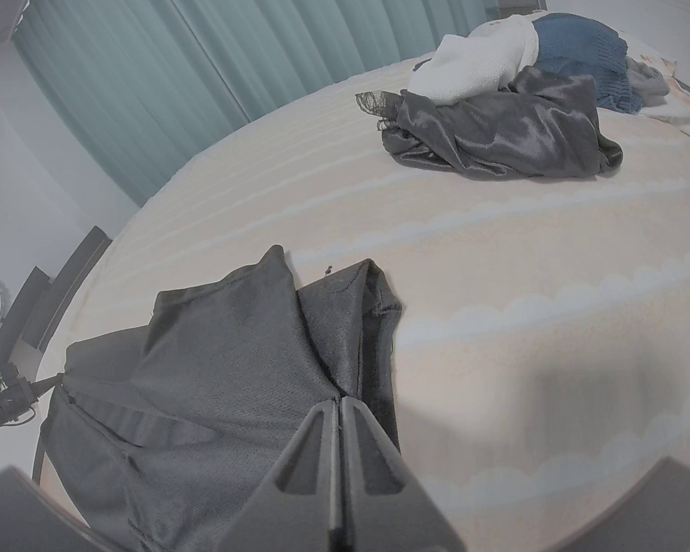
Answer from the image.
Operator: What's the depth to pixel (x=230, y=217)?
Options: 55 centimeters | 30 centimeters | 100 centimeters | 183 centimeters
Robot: 30 centimeters
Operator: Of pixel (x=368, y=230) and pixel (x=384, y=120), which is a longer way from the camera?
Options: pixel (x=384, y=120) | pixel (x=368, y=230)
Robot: pixel (x=384, y=120)
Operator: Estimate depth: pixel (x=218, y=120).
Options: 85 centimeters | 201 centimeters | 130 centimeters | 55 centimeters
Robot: 130 centimeters
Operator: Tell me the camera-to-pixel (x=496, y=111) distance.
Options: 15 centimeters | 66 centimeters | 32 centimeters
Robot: 15 centimeters
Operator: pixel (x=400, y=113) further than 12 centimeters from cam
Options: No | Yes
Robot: Yes
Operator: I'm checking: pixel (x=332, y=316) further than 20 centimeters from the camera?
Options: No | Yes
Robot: No
